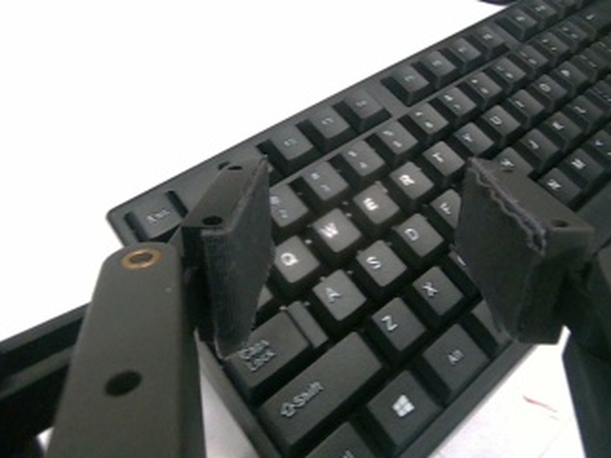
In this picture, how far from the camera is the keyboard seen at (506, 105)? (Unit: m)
approximately 0.185 m
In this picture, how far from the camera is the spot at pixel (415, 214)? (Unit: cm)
approximately 15.8 cm
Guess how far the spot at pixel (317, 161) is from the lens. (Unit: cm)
approximately 16.4 cm
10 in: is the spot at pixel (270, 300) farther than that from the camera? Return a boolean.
false
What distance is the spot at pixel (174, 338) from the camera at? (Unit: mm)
approximately 61 mm
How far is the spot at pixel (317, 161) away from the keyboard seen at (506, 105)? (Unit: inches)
approximately 3.8 in
